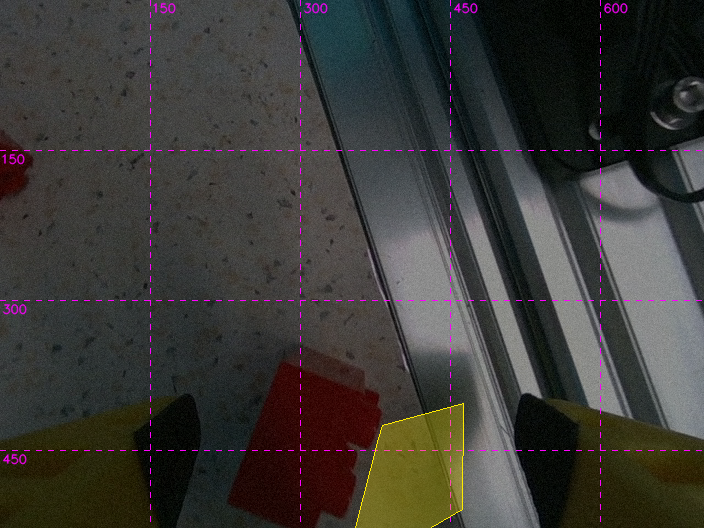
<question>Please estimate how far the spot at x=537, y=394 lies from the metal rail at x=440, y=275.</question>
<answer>Approximately 0.044 meters</answer>
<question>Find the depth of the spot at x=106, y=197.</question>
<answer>Approximately 0.128 meters</answer>
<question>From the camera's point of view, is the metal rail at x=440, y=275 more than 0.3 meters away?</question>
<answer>No</answer>
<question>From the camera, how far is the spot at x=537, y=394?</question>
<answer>Approximately 0.122 meters</answer>
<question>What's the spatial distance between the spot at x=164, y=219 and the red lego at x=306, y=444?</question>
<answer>Approximately 0.078 meters</answer>
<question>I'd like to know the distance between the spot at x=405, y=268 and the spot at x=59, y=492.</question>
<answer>Approximately 0.093 meters</answer>
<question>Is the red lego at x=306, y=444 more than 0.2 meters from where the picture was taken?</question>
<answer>No</answer>
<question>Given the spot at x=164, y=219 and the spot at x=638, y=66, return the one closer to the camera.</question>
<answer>The spot at x=638, y=66</answer>
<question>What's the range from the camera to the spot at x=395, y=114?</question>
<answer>Approximately 0.130 meters</answer>
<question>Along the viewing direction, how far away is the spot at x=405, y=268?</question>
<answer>Approximately 0.125 meters</answer>
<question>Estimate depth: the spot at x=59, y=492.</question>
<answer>Approximately 0.056 meters</answer>
